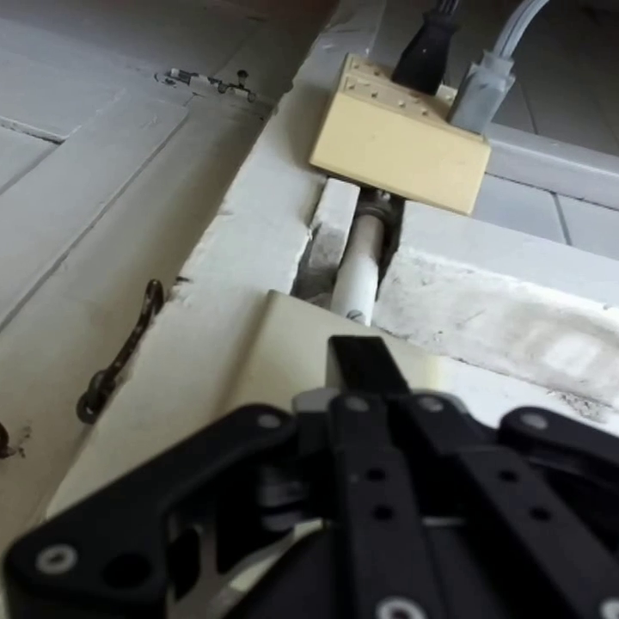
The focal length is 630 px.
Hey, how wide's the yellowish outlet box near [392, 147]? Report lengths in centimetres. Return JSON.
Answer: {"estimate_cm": 8.5}
